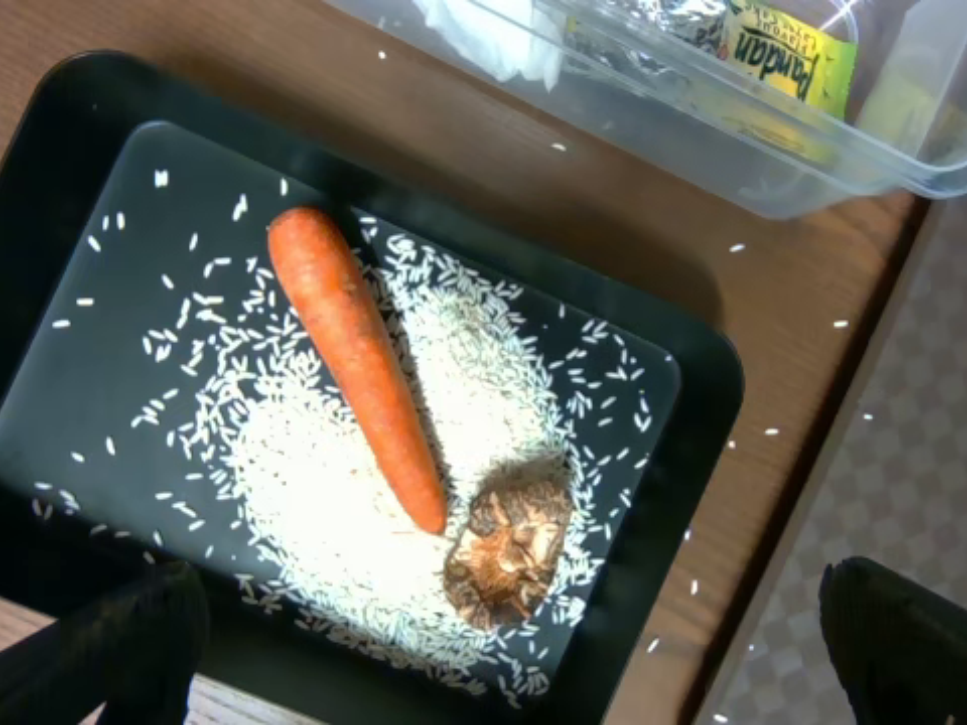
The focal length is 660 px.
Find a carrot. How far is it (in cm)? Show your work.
Position in the image: (313, 258)
Opposite edges: (285, 212), (444, 506)
Apparent size = √((444 − 285)² + (506 − 212)²) = 334 px
True size ≈ 12.6 cm
Distance from the camera = focal length × true size ÷ apparent size = 660 × 12.6 ÷ 334 = 24.9 cm
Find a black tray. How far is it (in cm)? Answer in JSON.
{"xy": [97, 129], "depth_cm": 24.6}
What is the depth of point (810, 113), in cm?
18.9
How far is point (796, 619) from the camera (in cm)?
28.4
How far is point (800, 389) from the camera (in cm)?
28.8
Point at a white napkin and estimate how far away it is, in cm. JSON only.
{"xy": [492, 39], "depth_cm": 24.2}
